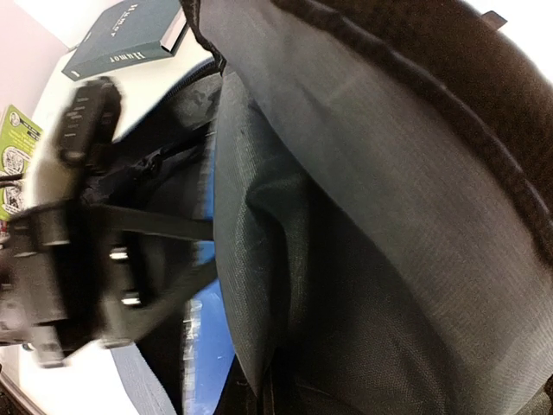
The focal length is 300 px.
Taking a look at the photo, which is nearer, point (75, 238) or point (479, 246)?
point (479, 246)

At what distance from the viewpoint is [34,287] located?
86 mm

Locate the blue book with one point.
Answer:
(207, 337)

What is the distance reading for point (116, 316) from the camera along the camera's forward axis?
0.377 feet

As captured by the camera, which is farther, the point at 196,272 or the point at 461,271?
the point at 196,272

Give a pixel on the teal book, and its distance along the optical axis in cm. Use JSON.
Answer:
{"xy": [130, 39], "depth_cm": 36.9}

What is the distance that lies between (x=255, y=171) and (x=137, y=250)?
0.075 meters

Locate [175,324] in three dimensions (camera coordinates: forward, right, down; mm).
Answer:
(212, -74, 91)

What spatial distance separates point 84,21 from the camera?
1.639 feet

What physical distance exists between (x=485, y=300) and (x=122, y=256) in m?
0.137

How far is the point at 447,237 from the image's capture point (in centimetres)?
6.8

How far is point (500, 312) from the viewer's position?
2.37 inches

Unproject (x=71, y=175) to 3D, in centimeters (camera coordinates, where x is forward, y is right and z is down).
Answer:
(13.3, -10.5, -1.7)

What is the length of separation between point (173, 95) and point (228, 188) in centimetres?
11.9

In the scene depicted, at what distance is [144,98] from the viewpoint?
1.200 ft

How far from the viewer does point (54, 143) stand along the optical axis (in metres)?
0.127

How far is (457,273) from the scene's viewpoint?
6.8 cm

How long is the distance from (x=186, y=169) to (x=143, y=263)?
0.149 m

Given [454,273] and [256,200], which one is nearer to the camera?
[454,273]
